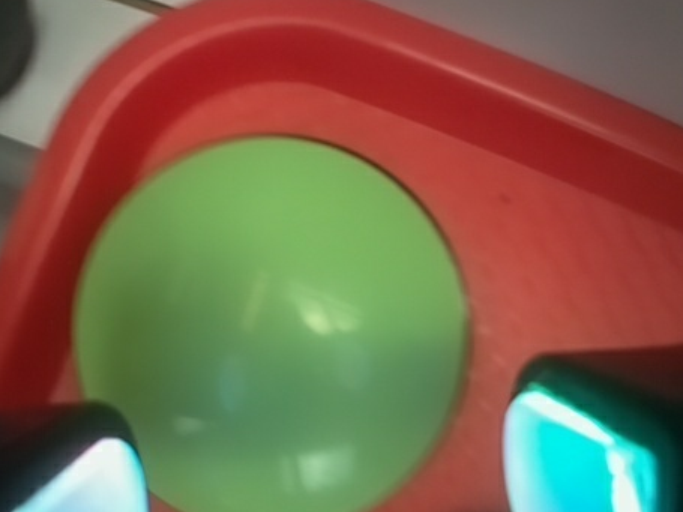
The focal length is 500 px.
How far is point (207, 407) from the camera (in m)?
0.084
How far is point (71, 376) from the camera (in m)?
0.116
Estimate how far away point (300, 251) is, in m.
0.087
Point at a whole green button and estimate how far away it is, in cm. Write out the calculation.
Position in the image: (273, 331)
Endpoints: (162, 171), (389, 494)
Apparent size = sqrt((389 - 162)**2 + (494 - 171)**2) = 395 px
True size ~ 7.0 cm
Depth = focal length * true size / apparent size = 500 * 7.0 / 395 = 8.9 cm
